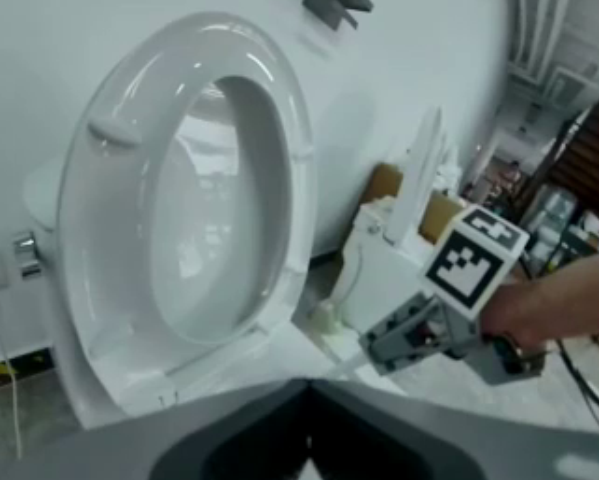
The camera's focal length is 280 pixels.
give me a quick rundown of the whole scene A white toilet stands against a pale wall with its seat raised, filling the left side of the view. On the right, a hand is holding a grey gripper device with a marker cube on it. Behind that are another white fixture with an upright panel, some cardboard-brown items and a cluttered room.
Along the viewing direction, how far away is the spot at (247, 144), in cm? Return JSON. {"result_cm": 35.7}
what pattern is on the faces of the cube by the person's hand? Black and white square fiducial markers
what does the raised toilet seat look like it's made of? Glossy white plastic
